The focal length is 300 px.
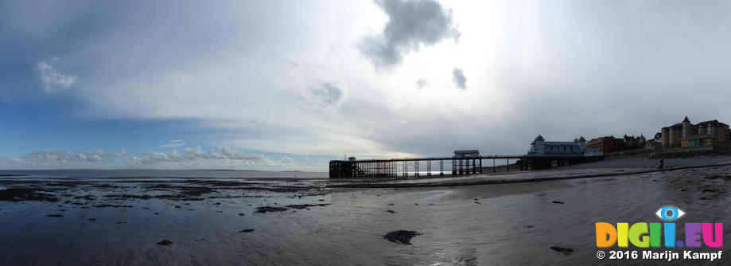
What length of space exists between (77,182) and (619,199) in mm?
53971

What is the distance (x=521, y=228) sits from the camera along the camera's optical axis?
7801mm

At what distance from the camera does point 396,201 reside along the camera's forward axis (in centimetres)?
1507

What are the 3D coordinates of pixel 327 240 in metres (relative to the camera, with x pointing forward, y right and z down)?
(7.65, -0.99, 2.76)

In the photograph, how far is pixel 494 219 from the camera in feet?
30.7

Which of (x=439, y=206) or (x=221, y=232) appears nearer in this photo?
(x=221, y=232)

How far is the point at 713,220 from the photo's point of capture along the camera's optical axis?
7.21m

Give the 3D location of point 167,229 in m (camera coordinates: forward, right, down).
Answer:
(9.42, -6.29, 3.07)

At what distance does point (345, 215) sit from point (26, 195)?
24129mm

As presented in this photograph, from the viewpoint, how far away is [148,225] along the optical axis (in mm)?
10109

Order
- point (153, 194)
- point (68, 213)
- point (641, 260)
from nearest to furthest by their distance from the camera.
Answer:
point (641, 260) < point (68, 213) < point (153, 194)

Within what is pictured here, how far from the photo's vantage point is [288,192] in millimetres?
23812

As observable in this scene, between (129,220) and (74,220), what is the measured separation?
6.76 ft

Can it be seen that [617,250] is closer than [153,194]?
Yes

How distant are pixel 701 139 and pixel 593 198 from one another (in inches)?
3886

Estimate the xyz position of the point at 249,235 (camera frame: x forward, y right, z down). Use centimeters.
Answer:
(839, -329, 289)

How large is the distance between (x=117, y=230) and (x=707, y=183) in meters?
24.8

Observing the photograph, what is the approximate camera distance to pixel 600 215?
28.7 feet

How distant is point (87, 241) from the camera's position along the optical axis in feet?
26.0

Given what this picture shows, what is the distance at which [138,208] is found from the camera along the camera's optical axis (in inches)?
566

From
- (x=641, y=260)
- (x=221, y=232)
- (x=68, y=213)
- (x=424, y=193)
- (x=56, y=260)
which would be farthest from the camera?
(x=424, y=193)

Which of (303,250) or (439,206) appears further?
(439,206)

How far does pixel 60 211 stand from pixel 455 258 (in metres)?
17.2
